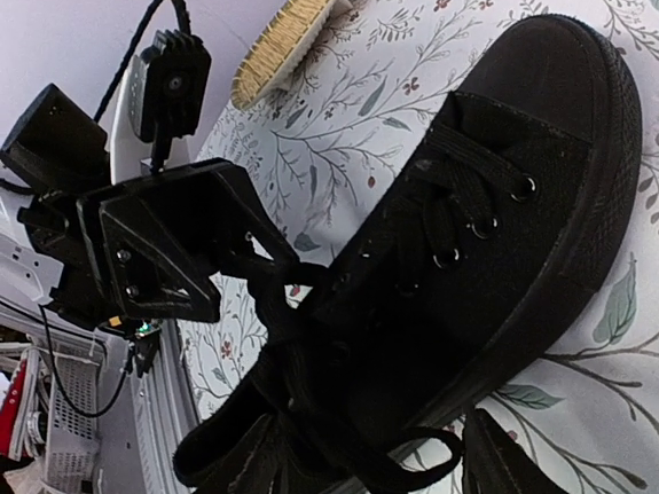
What sign is the shoe seen at [489, 243]'s horizontal offset from centre if rightward counts as positive, negative or positive? Positive.
Which way should the shoe seen at [489, 243] be pushed to move it toward the nearest side edge of the photo, left or right? Right.
